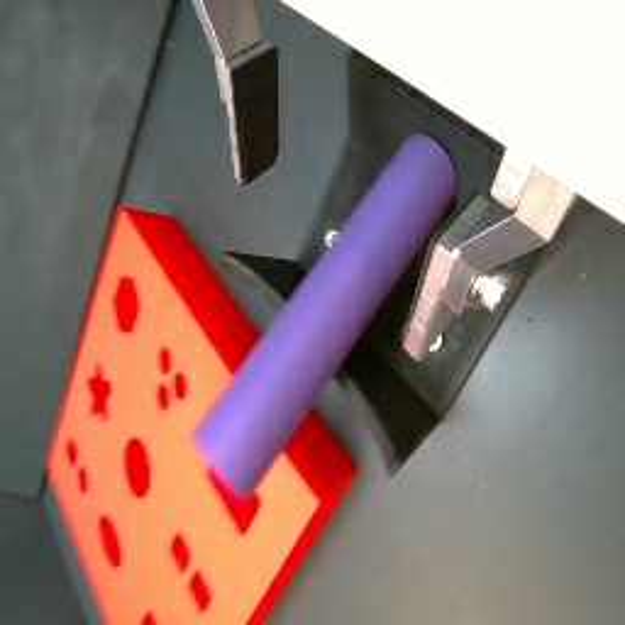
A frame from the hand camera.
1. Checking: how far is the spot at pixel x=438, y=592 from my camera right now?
about 0.219 meters
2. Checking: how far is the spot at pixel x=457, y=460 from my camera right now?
about 0.212 meters
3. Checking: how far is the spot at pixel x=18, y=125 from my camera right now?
about 0.342 meters
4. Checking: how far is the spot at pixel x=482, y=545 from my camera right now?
about 0.206 meters
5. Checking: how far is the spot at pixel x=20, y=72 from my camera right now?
about 0.327 meters
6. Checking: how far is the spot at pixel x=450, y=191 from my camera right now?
about 0.187 meters
